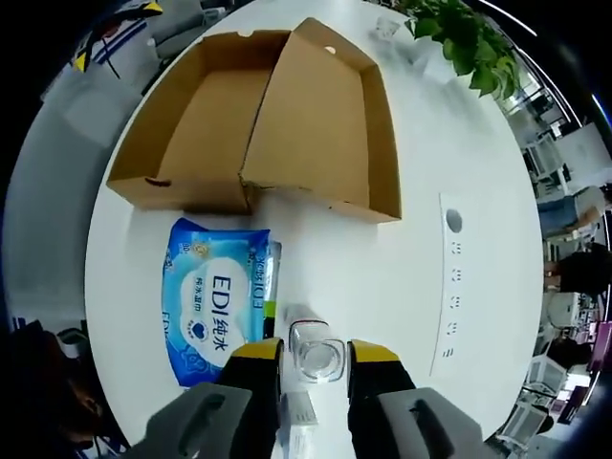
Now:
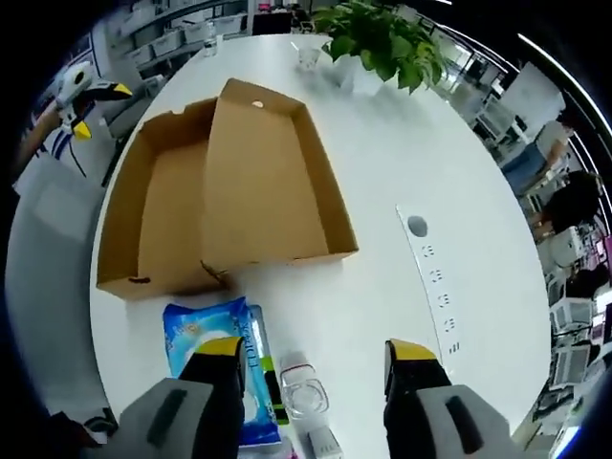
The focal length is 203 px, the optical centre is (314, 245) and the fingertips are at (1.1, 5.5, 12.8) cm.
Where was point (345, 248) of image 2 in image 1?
[388, 211]
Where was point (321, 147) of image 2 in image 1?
[387, 109]
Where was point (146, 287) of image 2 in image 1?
[163, 193]
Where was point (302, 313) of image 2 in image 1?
[324, 264]
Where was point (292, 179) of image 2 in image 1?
[350, 128]
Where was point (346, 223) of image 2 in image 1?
[396, 187]
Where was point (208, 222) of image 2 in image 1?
[257, 138]
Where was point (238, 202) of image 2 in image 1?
[294, 128]
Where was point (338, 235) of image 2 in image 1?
[384, 196]
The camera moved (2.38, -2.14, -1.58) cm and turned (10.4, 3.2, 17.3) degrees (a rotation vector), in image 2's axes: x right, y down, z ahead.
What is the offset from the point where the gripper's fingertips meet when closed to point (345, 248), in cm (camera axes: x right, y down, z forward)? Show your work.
Match in image 1: (388, 211)
Lens distortion: too large to triangulate
Depth: about 23.6 cm
Right of the camera = (x - centre x) * depth / focal length = (345 - 314) * 23.6 / 203 = 3.6 cm
Down from the camera = (y - centre y) * depth / focal length = (248 - 245) * 23.6 / 203 = 0.3 cm
From the fingertips = (right, down, depth) - fingertips = (3.6, 0.3, 23.6) - (1.1, 5.5, 12.8) = (2.5, -5.2, 10.8) cm
If I closed now, would that point be between the fingertips? no
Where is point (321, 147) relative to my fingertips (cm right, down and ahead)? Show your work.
Match in image 1: (387, 109)
Lens distortion: too large to triangulate
Depth: about 27.0 cm
Right of the camera: about 1.0 cm
Down from the camera: about -14.3 cm
From the fingertips = (right, down, depth) - fingertips = (1.0, -14.3, 27.0) - (1.1, 5.5, 12.8) = (-0.1, -19.8, 14.2) cm
If I closed now, would that point be between the fingertips? no
